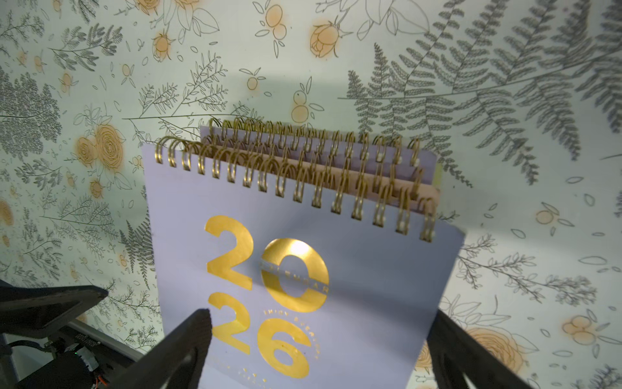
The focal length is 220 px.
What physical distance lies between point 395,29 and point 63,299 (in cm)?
27.0

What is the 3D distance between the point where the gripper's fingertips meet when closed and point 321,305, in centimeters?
0.7

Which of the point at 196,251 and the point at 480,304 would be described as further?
the point at 480,304

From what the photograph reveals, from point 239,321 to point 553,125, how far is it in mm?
194

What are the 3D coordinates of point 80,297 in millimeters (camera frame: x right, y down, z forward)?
(-164, 67, 153)

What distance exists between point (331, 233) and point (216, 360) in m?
0.123

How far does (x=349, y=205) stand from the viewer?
0.084 metres

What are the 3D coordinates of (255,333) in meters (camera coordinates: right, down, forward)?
(-0.032, 0.071, 0.121)

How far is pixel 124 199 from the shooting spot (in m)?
0.233

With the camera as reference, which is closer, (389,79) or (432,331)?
(432,331)

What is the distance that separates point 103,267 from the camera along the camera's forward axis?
0.892 ft

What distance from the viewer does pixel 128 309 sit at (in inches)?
10.80

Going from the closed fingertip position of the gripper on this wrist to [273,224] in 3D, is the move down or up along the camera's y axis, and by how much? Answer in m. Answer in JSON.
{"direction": "up", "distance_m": 0.039}

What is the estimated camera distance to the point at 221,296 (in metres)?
0.122

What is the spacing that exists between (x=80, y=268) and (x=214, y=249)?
12.55 inches

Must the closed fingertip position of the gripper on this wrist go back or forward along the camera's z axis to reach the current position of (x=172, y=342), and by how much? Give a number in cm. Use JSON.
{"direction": "back", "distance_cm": 2.1}

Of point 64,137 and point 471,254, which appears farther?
point 64,137

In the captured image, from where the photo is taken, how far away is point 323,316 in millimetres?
102

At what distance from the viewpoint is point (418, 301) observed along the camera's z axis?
0.276ft

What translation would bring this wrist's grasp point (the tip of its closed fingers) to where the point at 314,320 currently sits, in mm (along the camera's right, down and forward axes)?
(0, 5, 9)

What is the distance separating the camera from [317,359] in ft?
0.361

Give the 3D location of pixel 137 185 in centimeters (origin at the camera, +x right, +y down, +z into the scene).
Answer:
(-18.0, -1.0, 22.2)

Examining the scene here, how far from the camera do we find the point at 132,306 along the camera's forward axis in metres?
0.270

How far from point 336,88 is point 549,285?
0.169 metres

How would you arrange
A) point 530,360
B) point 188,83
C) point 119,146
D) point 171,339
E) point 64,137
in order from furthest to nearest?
1. point 64,137
2. point 119,146
3. point 188,83
4. point 530,360
5. point 171,339

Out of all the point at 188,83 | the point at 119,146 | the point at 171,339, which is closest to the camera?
the point at 171,339
